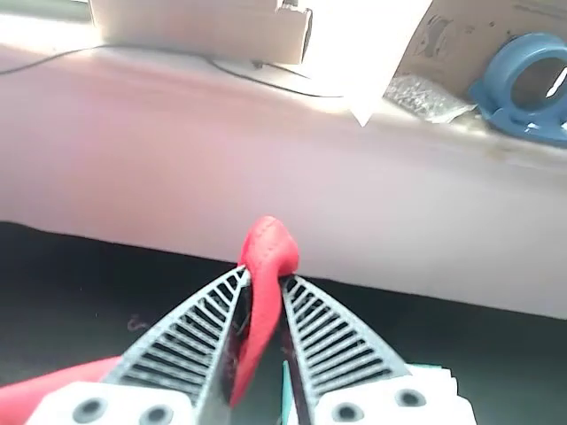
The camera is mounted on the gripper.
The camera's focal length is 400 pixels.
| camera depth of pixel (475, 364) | 496 millimetres. |
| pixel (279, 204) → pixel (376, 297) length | 208 millimetres. |
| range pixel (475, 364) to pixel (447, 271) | 117 millimetres. |
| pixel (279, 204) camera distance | 465 millimetres. |
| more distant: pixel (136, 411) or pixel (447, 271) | Pixel (447, 271). |
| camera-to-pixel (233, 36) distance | 368 millimetres. |
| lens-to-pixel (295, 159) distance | 422 millimetres. |
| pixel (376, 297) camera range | 557 millimetres. |
